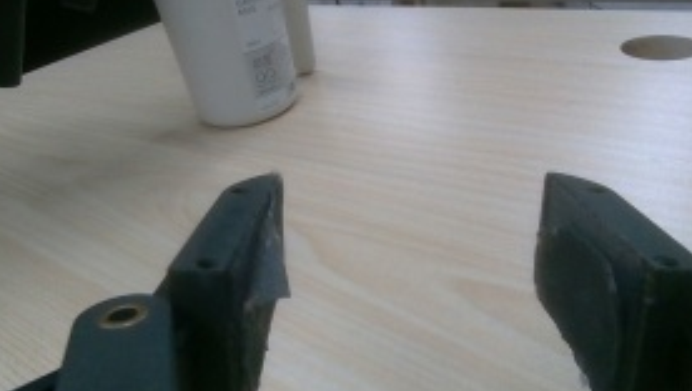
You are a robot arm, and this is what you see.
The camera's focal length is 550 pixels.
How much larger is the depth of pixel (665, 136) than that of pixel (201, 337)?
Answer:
by 7.3 inches
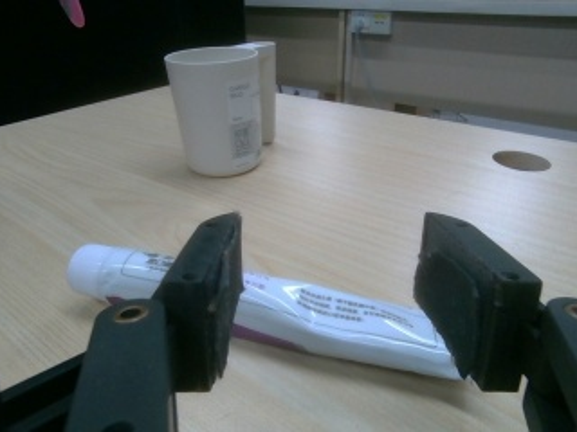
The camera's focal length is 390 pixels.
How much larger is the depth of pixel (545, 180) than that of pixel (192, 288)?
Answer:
by 10.1 inches
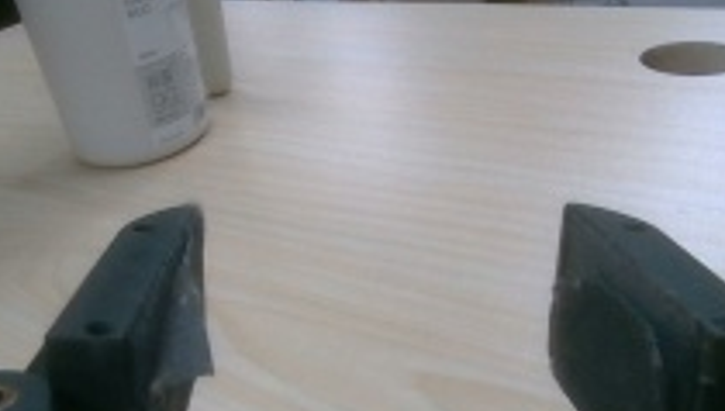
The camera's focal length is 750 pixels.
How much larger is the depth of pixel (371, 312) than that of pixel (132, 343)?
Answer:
by 6.6 inches
